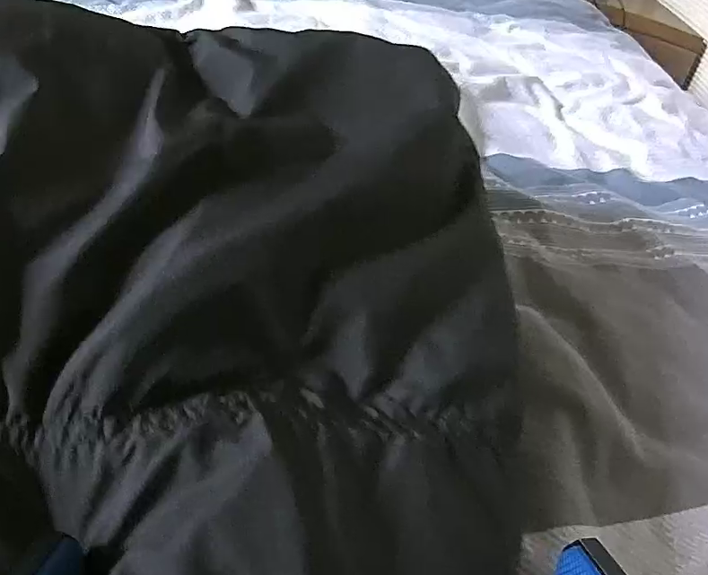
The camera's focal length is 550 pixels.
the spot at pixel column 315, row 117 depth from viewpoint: 0.191 m
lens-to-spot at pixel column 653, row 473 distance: 0.224 m
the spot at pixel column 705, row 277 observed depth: 0.324 m
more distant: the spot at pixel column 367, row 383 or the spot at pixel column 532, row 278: the spot at pixel column 532, row 278
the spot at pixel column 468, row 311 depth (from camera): 0.158 m
